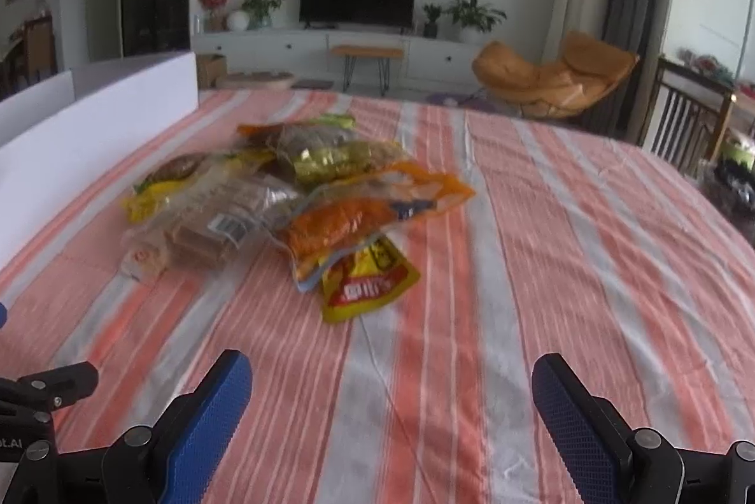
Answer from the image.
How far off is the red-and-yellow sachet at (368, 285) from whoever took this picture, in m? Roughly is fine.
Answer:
0.24 m.
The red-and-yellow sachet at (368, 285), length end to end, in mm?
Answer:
65 mm.
